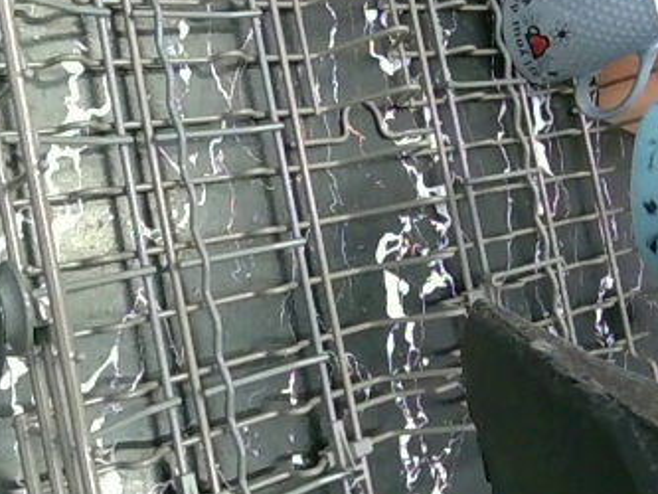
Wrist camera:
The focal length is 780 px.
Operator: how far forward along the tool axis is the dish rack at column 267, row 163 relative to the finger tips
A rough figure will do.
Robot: Roughly 19cm ahead of the tips.
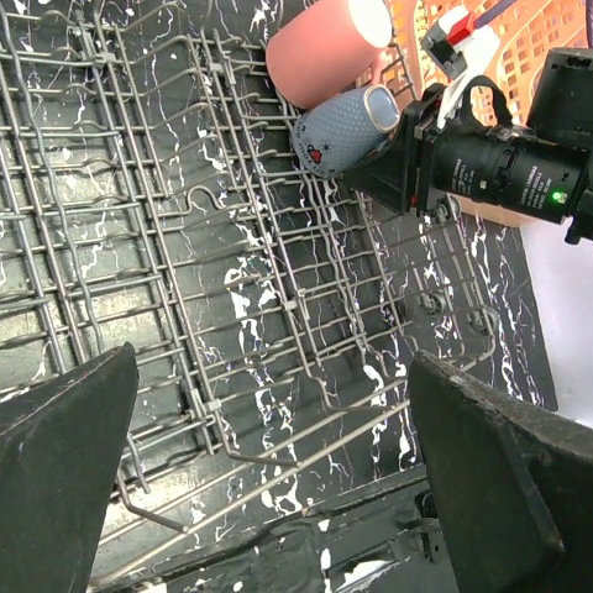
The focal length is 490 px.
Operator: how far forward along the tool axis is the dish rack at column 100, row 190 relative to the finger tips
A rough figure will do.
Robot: Roughly 22cm ahead of the tips.
